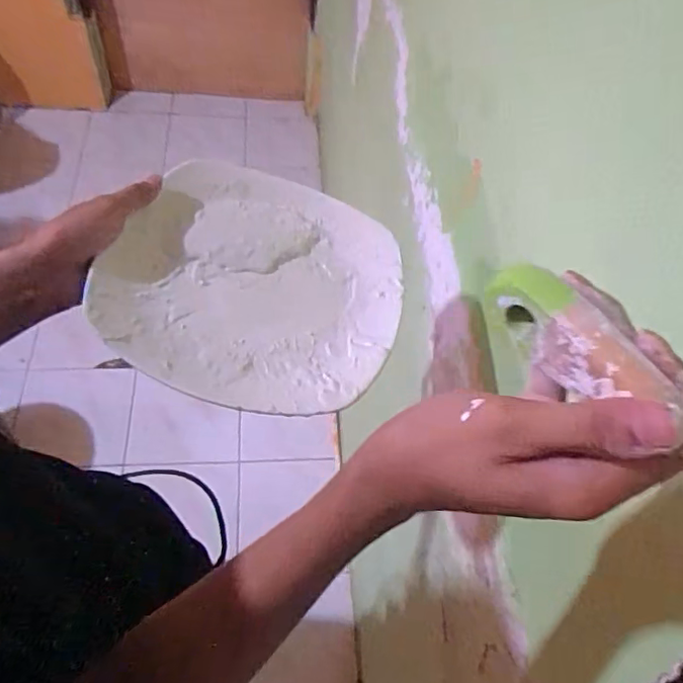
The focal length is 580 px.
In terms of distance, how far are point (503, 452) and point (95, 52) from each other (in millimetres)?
2519

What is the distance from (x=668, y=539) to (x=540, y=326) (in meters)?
0.326

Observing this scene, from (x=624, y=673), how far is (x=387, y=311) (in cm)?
29.6

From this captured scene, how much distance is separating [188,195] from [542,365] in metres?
0.374

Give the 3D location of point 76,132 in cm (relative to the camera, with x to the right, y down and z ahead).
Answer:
(-105.3, -83.2, 231.8)

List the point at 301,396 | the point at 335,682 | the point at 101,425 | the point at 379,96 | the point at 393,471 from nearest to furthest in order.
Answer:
the point at 393,471, the point at 301,396, the point at 335,682, the point at 101,425, the point at 379,96

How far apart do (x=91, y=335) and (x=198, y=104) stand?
1192mm

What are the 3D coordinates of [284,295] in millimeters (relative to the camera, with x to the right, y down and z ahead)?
(-47, -38, 487)

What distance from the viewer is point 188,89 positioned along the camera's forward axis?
2.381m

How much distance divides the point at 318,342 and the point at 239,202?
0.152 m

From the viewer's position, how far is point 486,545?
1.908 ft

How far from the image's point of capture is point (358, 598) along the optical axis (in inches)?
43.01

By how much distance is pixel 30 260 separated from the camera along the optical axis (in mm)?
420

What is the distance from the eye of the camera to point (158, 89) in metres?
2.369

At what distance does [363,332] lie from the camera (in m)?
0.476

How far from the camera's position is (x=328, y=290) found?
49.9 centimetres

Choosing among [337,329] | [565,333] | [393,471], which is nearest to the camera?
[565,333]

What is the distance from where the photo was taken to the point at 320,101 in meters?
2.397

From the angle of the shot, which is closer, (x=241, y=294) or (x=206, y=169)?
(x=241, y=294)

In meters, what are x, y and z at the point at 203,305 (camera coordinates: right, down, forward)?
(-0.108, -0.029, 0.459)

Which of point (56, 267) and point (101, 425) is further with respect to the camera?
point (101, 425)

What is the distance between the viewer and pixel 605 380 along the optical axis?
206mm

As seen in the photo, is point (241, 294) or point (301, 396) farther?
point (241, 294)
